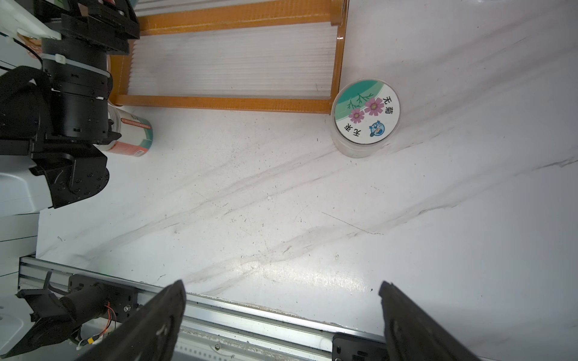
For the TCP to aim directly at the flower lid, the required in-plane correction is 104 mm right and 52 mm up.
Along the camera's viewing axis, the flower lid is 252 mm out.
